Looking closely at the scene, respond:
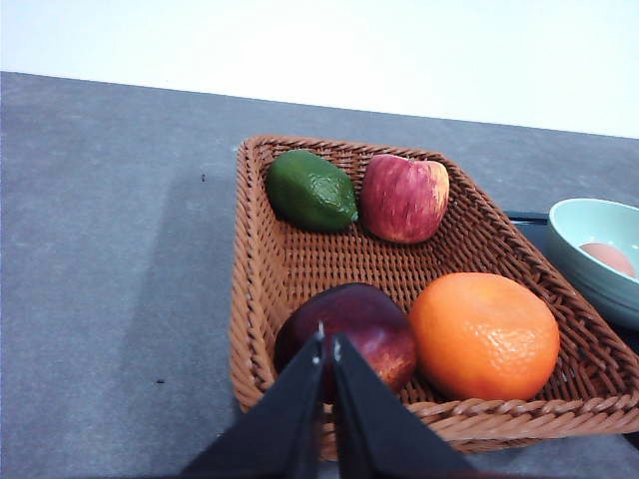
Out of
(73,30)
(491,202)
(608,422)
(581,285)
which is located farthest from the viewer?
(73,30)

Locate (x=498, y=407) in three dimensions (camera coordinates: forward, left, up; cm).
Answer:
(18.6, -6.8, -6.9)

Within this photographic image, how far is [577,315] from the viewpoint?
0.833 ft

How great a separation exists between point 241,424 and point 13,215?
0.358 metres

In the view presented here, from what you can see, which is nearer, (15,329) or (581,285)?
(15,329)

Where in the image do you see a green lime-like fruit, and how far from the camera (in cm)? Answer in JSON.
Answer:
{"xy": [310, 190], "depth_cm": 34.8}

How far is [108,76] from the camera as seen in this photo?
0.650m

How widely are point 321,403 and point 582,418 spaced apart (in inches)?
5.47

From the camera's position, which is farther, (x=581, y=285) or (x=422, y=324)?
(x=581, y=285)

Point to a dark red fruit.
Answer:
(349,330)

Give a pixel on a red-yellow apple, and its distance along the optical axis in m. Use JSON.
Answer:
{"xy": [403, 198], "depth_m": 0.340}

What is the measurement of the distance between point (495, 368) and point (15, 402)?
9.17 inches

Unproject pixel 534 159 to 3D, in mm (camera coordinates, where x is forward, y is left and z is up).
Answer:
(665, -295, 116)

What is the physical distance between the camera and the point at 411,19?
0.672 meters

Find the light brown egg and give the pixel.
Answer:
[606,257]

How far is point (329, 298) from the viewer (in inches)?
8.53

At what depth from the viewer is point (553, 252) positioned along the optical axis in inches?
13.61

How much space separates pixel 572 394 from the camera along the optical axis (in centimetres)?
23.3

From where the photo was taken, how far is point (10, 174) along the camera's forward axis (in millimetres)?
401

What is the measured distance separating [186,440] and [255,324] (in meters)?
0.072

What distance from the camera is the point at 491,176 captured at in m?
0.580

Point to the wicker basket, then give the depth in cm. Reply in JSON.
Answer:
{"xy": [300, 259], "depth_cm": 33.9}
